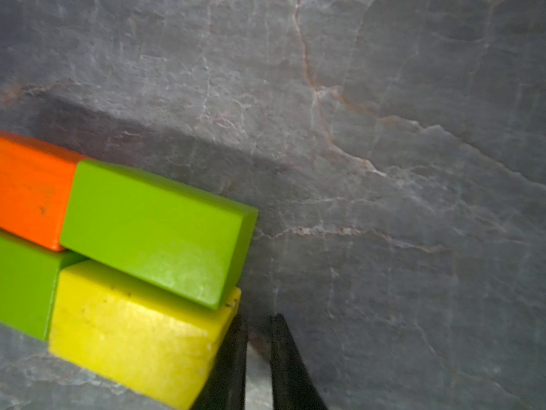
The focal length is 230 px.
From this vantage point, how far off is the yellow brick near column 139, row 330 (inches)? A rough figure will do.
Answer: around 3 inches
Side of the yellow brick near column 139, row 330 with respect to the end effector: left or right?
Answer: left
